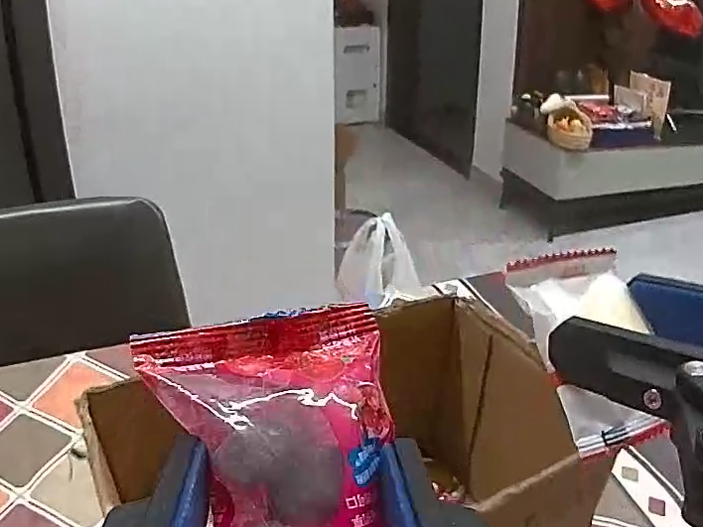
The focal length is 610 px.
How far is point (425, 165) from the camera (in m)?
2.97
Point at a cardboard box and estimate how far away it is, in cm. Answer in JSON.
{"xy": [469, 384], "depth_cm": 37.5}
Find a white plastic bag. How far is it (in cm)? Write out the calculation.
Pixel: (375, 267)
Opposite edges: (336, 275), (409, 251)
Size in pixels = √((409 - 336)² + (275 - 251)²) = 77 px
Actual size ≈ 21.3 cm
Depth = focal length × actual size / size in pixels = 610 × 21.3 / 77 = 168.7 cm
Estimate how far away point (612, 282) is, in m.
0.17
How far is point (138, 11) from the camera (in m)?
1.09
